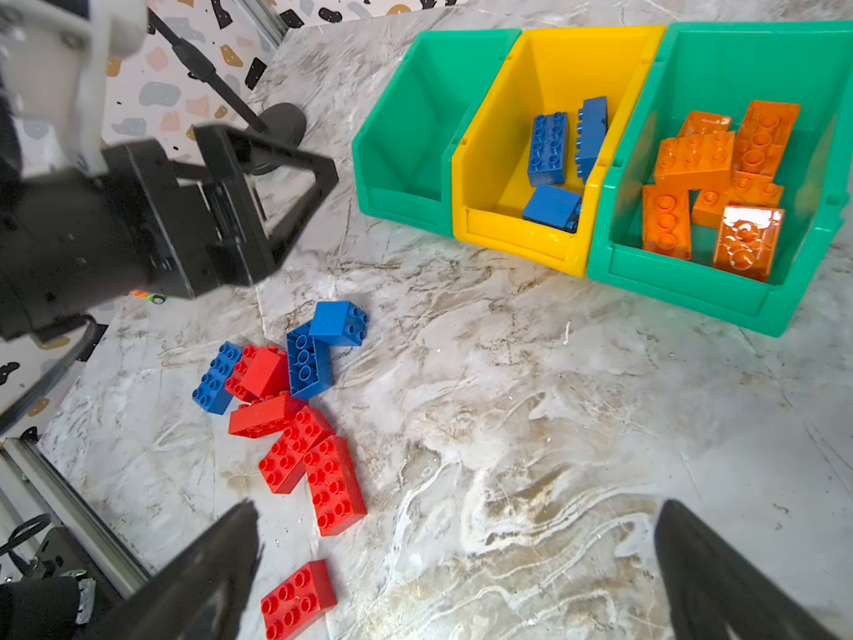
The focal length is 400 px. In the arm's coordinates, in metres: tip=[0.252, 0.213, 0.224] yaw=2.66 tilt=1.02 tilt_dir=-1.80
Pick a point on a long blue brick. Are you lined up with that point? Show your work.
Long blue brick: at (548, 147)
Going straight down, the gripper lands at: (581, 533)
Gap right in the image ~ 0.014 m (measured parallel to the ground, though from here the point appears left of the landing spot)
Gap up in the image ~ 0.286 m
Image right, in the arm's axes = (cos(yaw), sin(yaw)) = (cos(2.66), sin(2.66)) = (-0.886, 0.463)
Image up, in the arm's axes = (-sin(yaw), cos(yaw)) = (-0.463, -0.886)
Move = gap right * image right + gap up * image up = 0.014 * (-0.886, 0.463) + 0.286 * (-0.463, -0.886) = (-0.145, -0.247) m
Goal = tip + move = (0.252, 0.213) + (-0.145, -0.247) = (0.107, -0.034) m
Length of the move = sqrt((-0.145)**2 + (-0.247)**2) = 0.286 m
Lined up (within 0.02 m)? 0.286 >= 0.02, so no
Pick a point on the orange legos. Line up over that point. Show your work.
Orange legos: at (701, 165)
Going straight down, the gripper lands at: (581, 533)
Gap right in the image ~ 0.119 m
Gap up in the image ~ 0.211 m
Image right, in the arm's axes = (cos(yaw), sin(yaw)) = (cos(2.66), sin(2.66)) = (-0.886, 0.463)
Image up, in the arm's axes = (-sin(yaw), cos(yaw)) = (-0.463, -0.886)
Move = gap right * image right + gap up * image up = 0.119 * (-0.886, 0.463) + 0.211 * (-0.463, -0.886) = (-0.203, -0.132) m
Goal = tip + move = (0.252, 0.213) + (-0.203, -0.132) = (0.049, 0.081) m
Length of the move = sqrt((-0.203)**2 + (-0.132)**2) = 0.242 m
Lined up to begin with (within 0.02 m)? 0.242 >= 0.02, so no
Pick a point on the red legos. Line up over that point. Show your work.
Red legos: at (297, 450)
Going straight down, the gripper lands at: (581, 533)
Gap right in the image ~ -0.226 m
Gap up in the image ~ 0.056 m
Image right, in the arm's axes = (cos(yaw), sin(yaw)) = (cos(2.66), sin(2.66)) = (-0.886, 0.463)
Image up, in the arm's axes = (-sin(yaw), cos(yaw)) = (-0.463, -0.886)
Move = gap right * image right + gap up * image up = -0.226 * (-0.886, 0.463) + 0.056 * (-0.463, -0.886) = (0.174, -0.154) m
Goal = tip + move = (0.252, 0.213) + (0.174, -0.154) = (0.426, 0.059) m
Length of the move = sqrt(0.174**2 + (-0.154)**2) = 0.232 m
Lined up to begin with (within 0.02 m)? 0.232 >= 0.02, so no
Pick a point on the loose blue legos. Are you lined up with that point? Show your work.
Loose blue legos: at (307, 360)
Going straight down, the gripper lands at: (581, 533)
Gap right in the image ~ -0.239 m
Gap up in the image ~ 0.136 m
Image right, in the arm's axes = (cos(yaw), sin(yaw)) = (cos(2.66), sin(2.66)) = (-0.886, 0.463)
Image up, in the arm's axes = (-sin(yaw), cos(yaw)) = (-0.463, -0.886)
Move = gap right * image right + gap up * image up = -0.239 * (-0.886, 0.463) + 0.136 * (-0.463, -0.886) = (0.149, -0.231) m
Goal = tip + move = (0.252, 0.213) + (0.149, -0.231) = (0.401, -0.018) m
Length of the move = sqrt(0.149**2 + (-0.231)**2) = 0.275 m
Lined up (within 0.02 m)? 0.275 >= 0.02, so no
